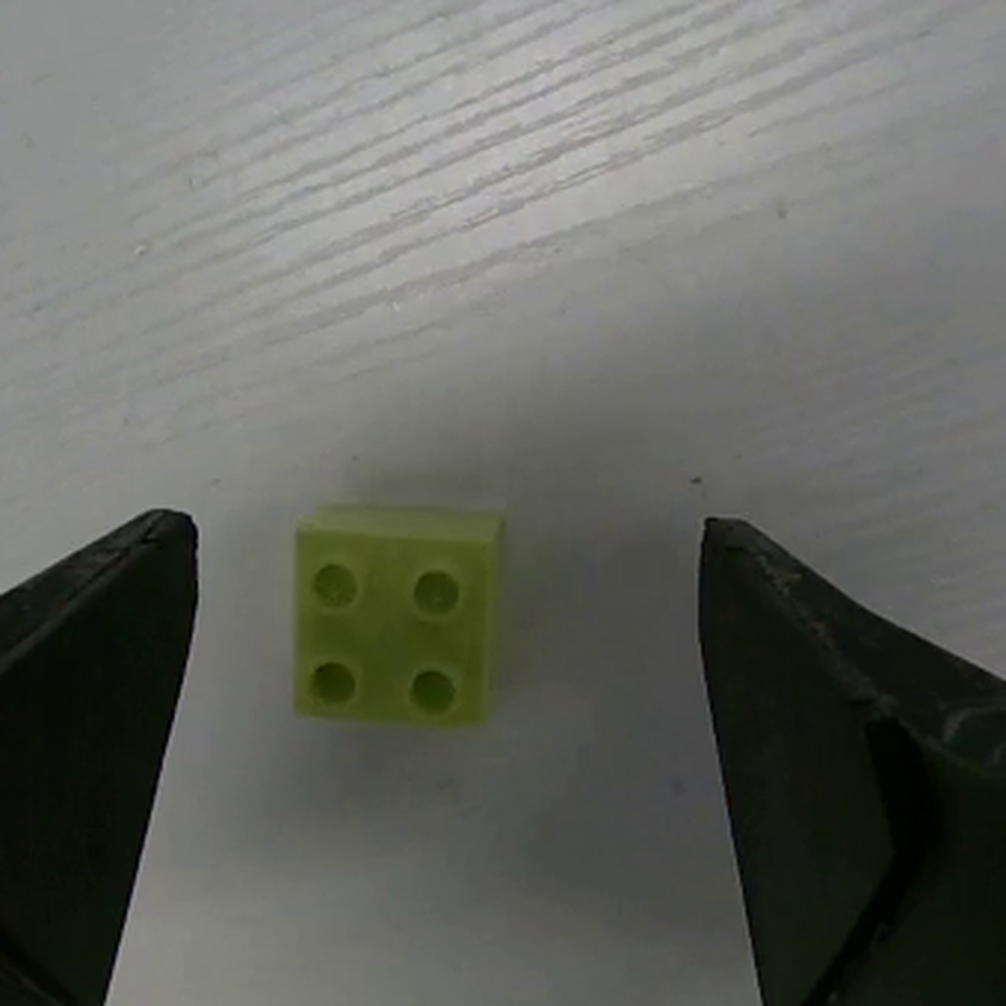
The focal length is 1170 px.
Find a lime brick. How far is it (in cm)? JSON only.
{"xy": [397, 587], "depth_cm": 18.3}
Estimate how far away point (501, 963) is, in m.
0.21
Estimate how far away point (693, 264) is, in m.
0.19
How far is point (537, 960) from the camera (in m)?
0.21
